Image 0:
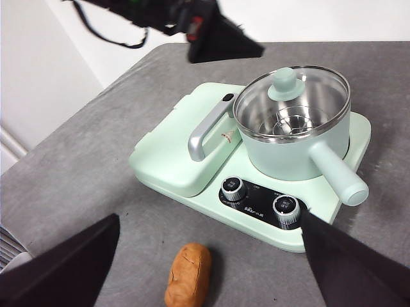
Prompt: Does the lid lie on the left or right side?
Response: right

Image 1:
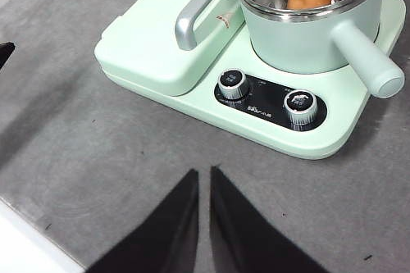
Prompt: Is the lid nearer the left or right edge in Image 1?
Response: left

